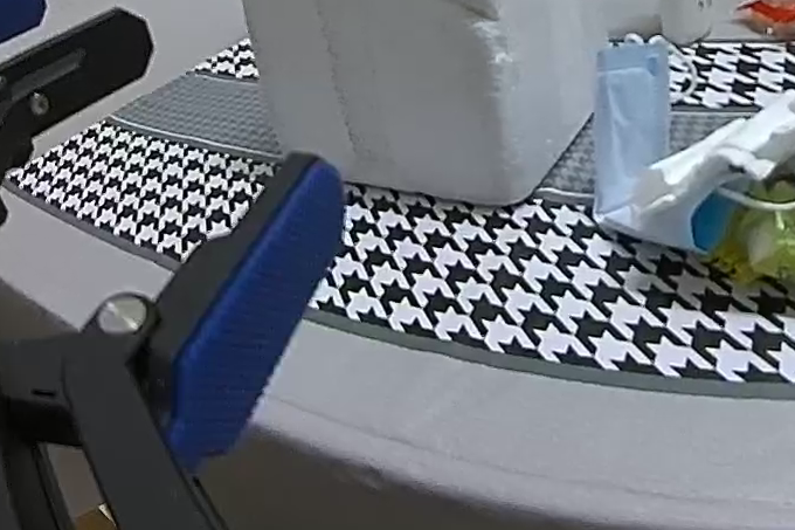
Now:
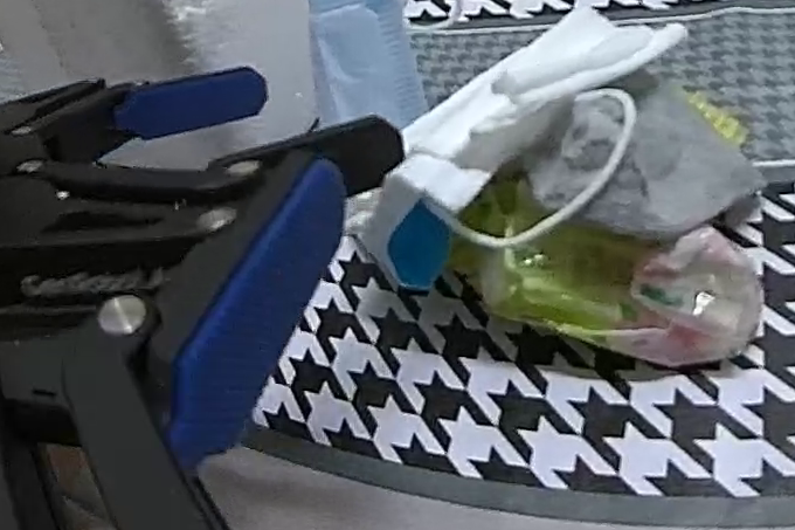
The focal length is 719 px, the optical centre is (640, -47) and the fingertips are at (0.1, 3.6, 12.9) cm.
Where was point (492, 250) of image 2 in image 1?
[770, 214]
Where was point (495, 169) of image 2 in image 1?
[778, 161]
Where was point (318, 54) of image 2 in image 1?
[606, 100]
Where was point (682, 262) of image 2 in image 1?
out of view
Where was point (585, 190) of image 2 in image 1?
out of view
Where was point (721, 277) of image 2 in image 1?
out of view
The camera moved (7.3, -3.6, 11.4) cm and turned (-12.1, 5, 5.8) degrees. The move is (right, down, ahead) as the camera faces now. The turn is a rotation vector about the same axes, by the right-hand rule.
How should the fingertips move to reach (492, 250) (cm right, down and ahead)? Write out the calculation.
Match in image 1: (770, 214)
Lens distortion: too large to triangulate
Depth ≈ 17.9 cm
Right of the camera ≈ -4.0 cm
Down from the camera ≈ 8.0 cm
From the fingertips = (right, down, depth) − fingertips = (-4.0, 8.0, 17.9) − (0.1, 3.6, 12.9) = (-4.1, 4.4, 5.0) cm
Between the fingers? no
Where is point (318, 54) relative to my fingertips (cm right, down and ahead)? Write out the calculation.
Match in image 1: (606, 100)
Lens distortion: too large to triangulate
Depth ≈ 24.5 cm
Right of the camera ≈ -11.9 cm
Down from the camera ≈ 3.7 cm
From the fingertips = (right, down, depth) − fingertips = (-11.9, 3.7, 24.5) − (0.1, 3.6, 12.9) = (-12.0, 0.1, 11.6) cm
Between the fingers? no
